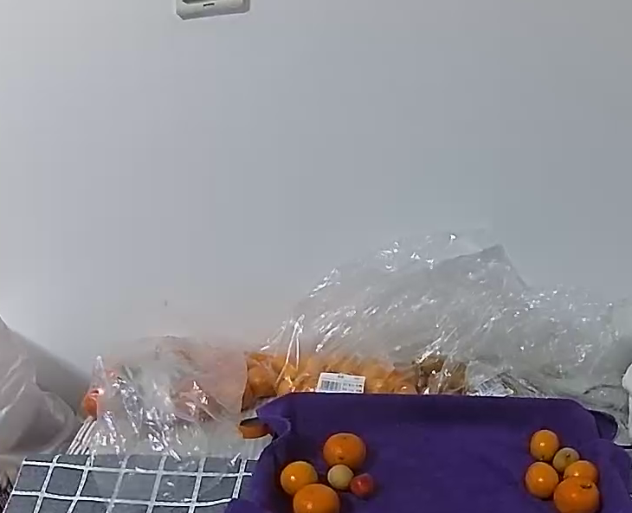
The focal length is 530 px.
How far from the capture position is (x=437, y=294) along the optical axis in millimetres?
652

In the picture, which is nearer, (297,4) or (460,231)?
(297,4)

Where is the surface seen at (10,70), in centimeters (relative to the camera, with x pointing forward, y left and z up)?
(63.6, 42.9, 29.4)

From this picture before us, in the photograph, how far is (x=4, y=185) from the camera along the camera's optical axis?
67.8 cm

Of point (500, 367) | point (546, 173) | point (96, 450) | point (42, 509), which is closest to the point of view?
point (42, 509)

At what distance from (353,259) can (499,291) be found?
0.616 feet

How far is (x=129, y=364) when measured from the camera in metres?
0.57

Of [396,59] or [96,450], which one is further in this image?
[396,59]

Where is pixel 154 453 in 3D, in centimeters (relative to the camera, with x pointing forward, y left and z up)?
(50.5, 17.2, -19.1)

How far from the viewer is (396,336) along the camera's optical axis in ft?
2.12

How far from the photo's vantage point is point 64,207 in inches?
26.87

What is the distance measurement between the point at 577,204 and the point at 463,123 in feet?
0.60

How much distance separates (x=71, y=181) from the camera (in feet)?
2.21

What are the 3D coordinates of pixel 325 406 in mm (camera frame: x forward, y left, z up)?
(554, -10, -159)

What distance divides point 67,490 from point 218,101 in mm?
470

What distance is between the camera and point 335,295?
2.118ft

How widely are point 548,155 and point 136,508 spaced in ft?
2.04

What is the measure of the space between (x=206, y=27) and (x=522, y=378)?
0.58m

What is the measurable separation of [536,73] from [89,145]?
56.7cm

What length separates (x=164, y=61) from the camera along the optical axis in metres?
0.63

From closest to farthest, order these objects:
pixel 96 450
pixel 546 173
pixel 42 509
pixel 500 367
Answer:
pixel 42 509 < pixel 96 450 < pixel 500 367 < pixel 546 173

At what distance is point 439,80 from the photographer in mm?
621
